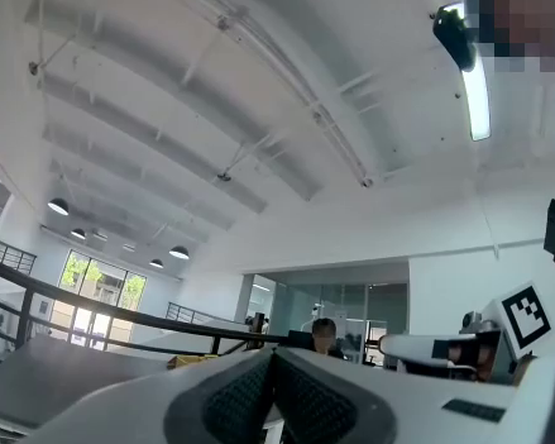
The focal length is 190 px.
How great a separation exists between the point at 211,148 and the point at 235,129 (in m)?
0.843

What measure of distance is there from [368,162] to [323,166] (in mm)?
819

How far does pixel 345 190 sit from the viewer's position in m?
3.314

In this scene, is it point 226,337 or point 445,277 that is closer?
point 226,337

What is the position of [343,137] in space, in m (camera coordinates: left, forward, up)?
(-0.848, 2.387, 1.118)

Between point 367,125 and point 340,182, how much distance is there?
4.168ft

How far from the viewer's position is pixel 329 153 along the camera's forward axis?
9.770 feet

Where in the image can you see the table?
(30, 376)

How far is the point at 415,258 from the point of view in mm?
2060

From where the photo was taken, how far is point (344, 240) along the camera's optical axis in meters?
2.883

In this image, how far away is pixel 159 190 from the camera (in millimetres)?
4514

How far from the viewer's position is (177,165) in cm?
388.6

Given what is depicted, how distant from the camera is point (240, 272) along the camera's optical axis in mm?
4569

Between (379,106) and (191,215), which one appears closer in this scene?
(379,106)

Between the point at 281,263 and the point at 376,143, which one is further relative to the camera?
the point at 281,263

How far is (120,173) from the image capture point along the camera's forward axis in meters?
3.902

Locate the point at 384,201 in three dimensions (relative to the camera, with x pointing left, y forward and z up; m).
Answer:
(-1.598, 2.682, 0.338)

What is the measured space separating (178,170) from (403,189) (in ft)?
14.284
